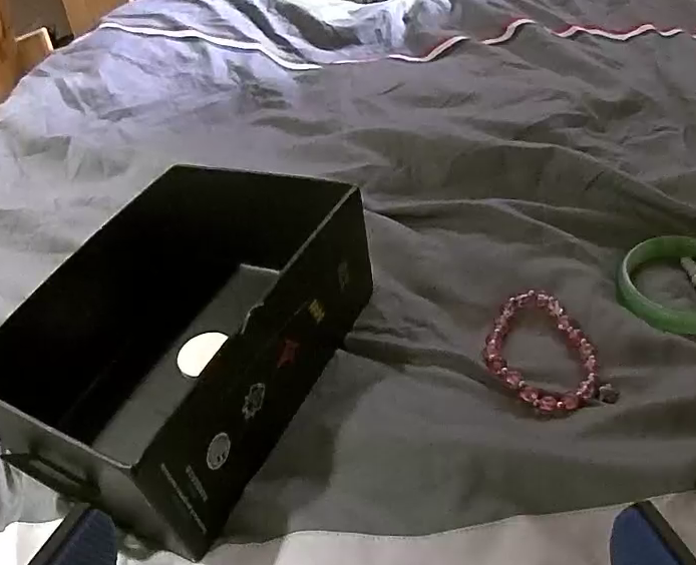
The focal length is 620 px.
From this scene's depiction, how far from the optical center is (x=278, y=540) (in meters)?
0.223

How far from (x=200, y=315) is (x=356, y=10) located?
47.8 cm

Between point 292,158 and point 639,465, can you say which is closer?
point 639,465

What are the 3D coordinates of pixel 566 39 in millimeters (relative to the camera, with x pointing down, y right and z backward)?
(-237, 205, -535)

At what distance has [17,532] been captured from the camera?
0.755ft

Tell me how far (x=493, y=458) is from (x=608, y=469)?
0.147 ft

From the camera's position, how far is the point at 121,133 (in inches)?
18.74

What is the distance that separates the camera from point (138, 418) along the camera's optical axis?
0.940 ft

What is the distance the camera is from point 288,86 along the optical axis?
556mm

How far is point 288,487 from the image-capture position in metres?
0.243

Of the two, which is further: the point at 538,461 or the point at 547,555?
the point at 538,461

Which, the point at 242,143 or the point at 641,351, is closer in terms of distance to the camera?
the point at 641,351

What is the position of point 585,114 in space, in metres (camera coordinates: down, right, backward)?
(-0.125, 0.171, -0.418)

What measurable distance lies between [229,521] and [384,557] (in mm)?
68

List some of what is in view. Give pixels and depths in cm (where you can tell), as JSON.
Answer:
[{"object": "pink bead bracelet", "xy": [540, 355]}, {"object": "green bangle", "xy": [682, 281]}, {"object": "open black box", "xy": [174, 360], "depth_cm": 31.4}]

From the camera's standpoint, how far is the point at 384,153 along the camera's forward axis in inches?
16.11

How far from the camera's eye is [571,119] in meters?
0.416

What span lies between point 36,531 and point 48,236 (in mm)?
221
